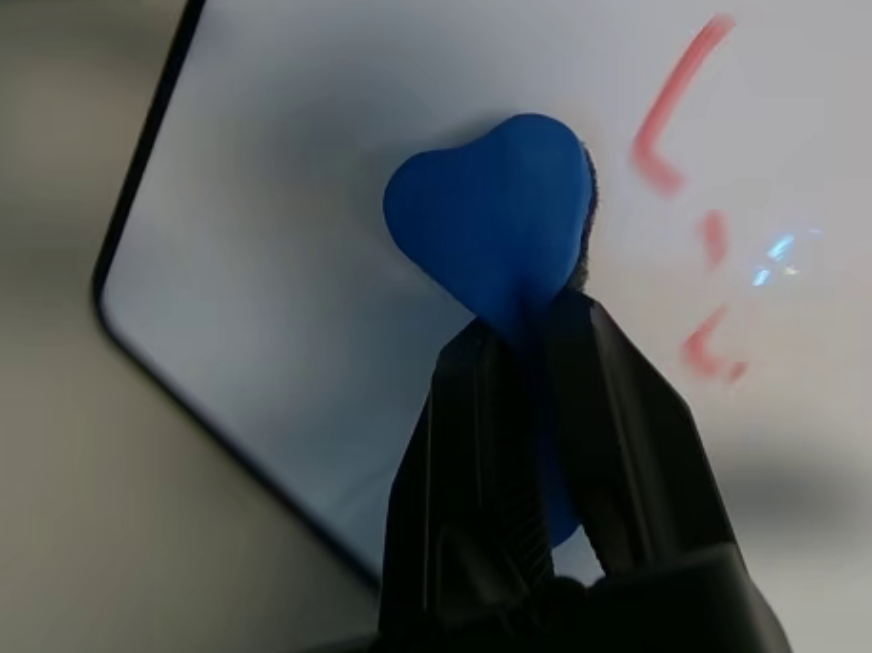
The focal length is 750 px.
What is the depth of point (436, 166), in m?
0.13
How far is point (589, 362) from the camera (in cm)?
10.1
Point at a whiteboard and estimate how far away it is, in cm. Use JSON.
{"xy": [408, 31], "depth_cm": 16.1}
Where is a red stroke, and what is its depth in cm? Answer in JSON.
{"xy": [716, 242], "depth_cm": 14.6}
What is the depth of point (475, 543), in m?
0.09
